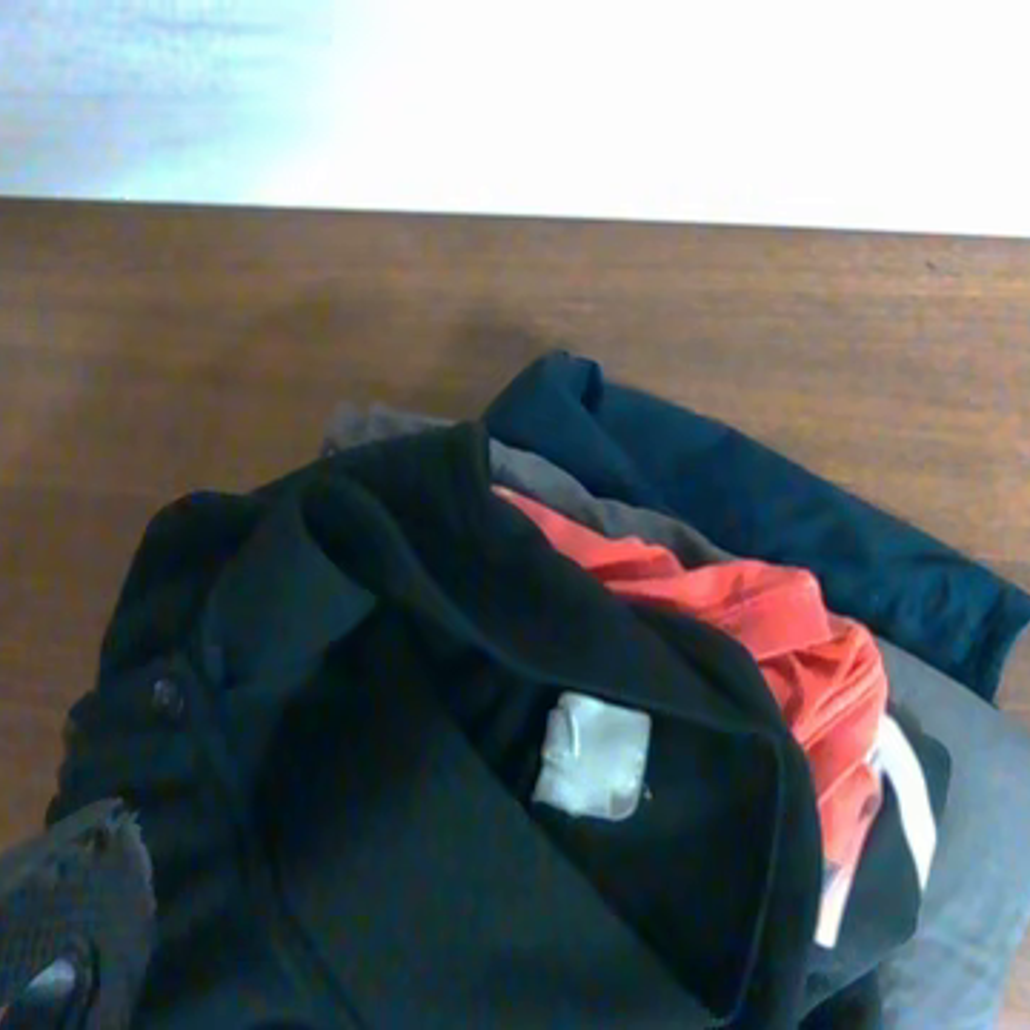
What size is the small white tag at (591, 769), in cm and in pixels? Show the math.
Physical span ≈ 2.7 cm
Edges: (583, 813), (604, 704)
Span in pixels = √((604 − 583)² + (813 − 704)²) = 111 px
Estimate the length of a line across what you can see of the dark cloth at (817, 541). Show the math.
Physical span ≈ 22.7 cm
Edges: (514, 382), (1010, 643)
Span in pixels = √((1010 − 514)² + (643 − 382)²) = 560 px
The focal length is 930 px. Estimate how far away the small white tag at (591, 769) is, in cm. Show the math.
Distance from the camera = focal length × physical span ÷ span in pixels = 930 × 2.7 ÷ 111 = 22.6 cm
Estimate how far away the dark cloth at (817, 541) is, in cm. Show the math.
Distance from the camera = focal length × physical span ÷ span in pixels = 930 × 22.7 ÷ 560 = 37.7 cm
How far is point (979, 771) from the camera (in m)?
0.315
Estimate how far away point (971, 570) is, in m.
0.372
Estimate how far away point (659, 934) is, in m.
0.218
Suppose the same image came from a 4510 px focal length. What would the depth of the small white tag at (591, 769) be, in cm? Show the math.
Distance from the camera = focal length × physical span ÷ span in pixels = 4510 × 2.7 ÷ 111 = 109.7 cm
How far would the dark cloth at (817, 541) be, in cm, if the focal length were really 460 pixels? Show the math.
Distance from the camera = focal length × physical span ÷ span in pixels = 460 × 22.7 ÷ 560 = 18.6 cm
